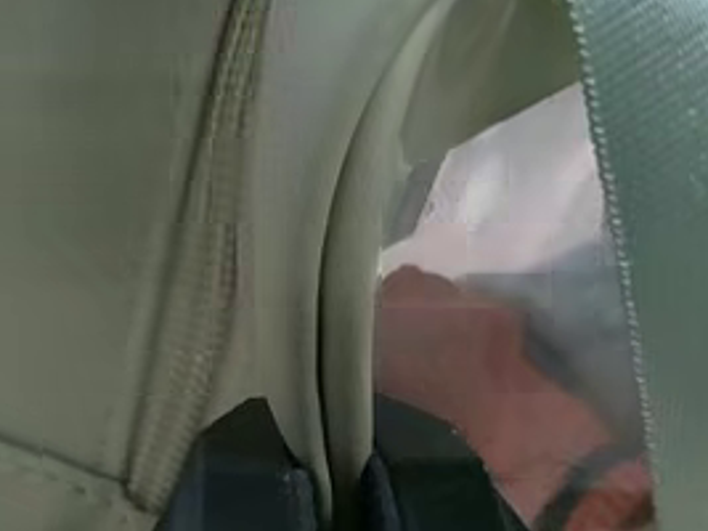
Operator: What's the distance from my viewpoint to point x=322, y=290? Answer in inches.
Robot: 3.3 in
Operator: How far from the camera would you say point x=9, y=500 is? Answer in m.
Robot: 0.124 m
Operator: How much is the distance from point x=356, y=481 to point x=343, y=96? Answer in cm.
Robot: 3.1 cm
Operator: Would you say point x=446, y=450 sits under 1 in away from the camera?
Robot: no
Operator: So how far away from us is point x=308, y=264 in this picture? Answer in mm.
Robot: 83 mm
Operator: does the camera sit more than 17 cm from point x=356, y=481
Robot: no
